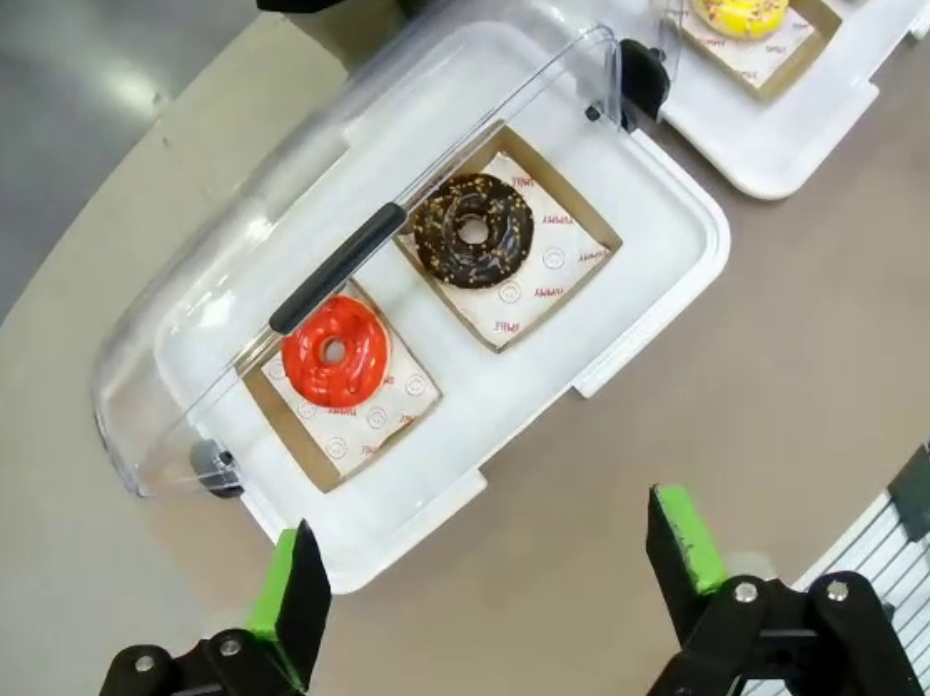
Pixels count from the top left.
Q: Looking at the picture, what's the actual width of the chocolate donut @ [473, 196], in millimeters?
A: 92
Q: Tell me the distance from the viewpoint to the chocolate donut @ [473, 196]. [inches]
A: 18.2
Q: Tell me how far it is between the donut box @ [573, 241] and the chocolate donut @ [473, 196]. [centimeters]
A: 8.7
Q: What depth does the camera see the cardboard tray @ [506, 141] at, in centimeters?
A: 47.3
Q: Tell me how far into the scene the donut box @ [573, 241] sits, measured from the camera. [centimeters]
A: 46.5
